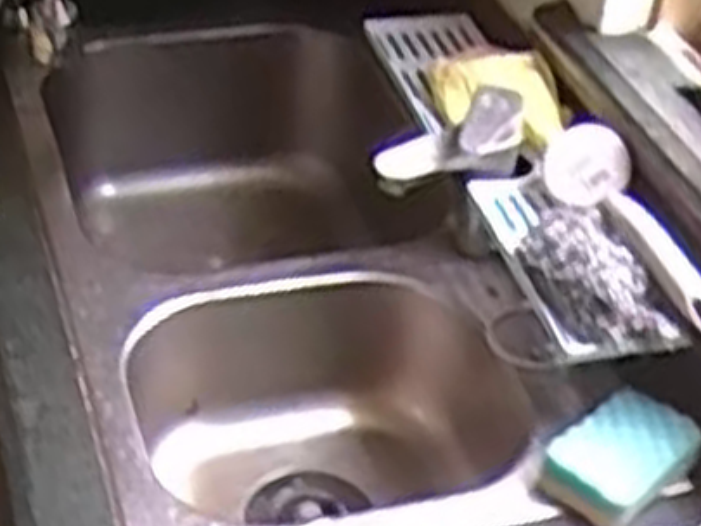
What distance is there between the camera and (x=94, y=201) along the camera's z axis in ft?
5.192

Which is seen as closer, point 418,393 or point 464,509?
point 464,509

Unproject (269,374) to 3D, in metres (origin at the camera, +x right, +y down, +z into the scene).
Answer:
(-0.071, 0.098, 1.207)

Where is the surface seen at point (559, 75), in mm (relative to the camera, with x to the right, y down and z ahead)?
(188, -169, 1277)

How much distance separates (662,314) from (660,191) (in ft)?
0.468

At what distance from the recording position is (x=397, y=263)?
1.228 metres

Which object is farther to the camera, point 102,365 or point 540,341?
point 540,341

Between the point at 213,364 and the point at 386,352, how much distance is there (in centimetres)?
15.2

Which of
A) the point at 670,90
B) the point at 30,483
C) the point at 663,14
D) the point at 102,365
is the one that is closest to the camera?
the point at 30,483

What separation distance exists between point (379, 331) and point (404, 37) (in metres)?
0.372

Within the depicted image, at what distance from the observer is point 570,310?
104.1 centimetres

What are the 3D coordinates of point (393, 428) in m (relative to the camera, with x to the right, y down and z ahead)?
(0.039, 0.149, 1.239)

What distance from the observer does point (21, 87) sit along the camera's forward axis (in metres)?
1.373

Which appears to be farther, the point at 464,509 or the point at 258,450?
the point at 258,450

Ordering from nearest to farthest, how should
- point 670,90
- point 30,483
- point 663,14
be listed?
1. point 30,483
2. point 670,90
3. point 663,14

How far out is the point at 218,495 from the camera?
3.961 ft

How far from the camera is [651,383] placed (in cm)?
105.2

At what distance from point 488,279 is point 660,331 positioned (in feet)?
0.687

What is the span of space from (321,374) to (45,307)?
0.252 m

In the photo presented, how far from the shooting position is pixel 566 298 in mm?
1047

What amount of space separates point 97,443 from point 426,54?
0.609 metres

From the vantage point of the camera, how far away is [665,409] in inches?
41.57

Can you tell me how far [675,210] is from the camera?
1117 mm
